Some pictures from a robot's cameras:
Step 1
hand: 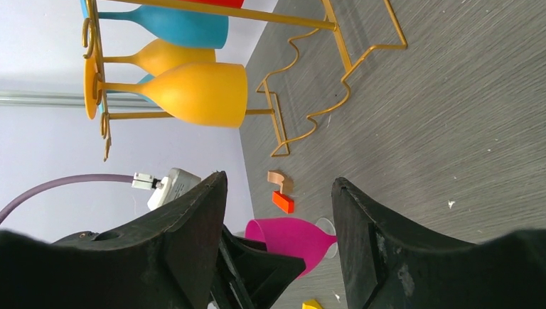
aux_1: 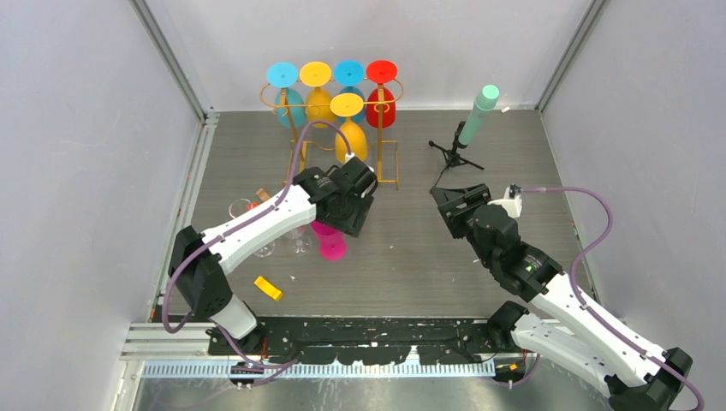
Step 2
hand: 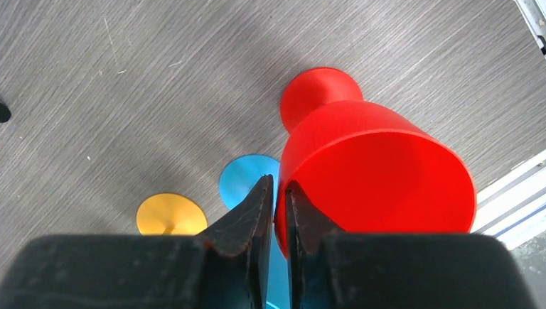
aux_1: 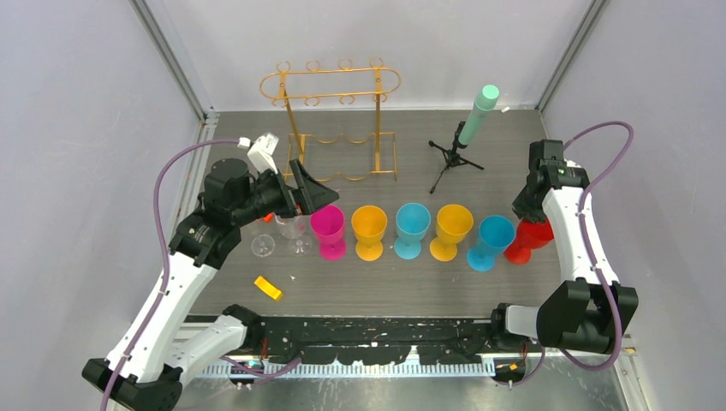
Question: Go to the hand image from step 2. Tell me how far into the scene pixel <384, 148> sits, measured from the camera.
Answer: 6.6 inches

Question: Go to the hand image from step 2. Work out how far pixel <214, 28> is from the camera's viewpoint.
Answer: 10.0 inches

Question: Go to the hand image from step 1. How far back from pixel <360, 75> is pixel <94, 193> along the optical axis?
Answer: 14.3 inches

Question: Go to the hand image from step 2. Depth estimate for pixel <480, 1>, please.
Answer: 9.4 inches

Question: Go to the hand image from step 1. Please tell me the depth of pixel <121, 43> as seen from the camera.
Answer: 28.9 inches

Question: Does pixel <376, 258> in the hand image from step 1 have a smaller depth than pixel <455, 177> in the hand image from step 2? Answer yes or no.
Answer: yes

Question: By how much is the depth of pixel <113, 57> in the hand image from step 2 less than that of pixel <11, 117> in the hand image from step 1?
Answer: 20.7 inches

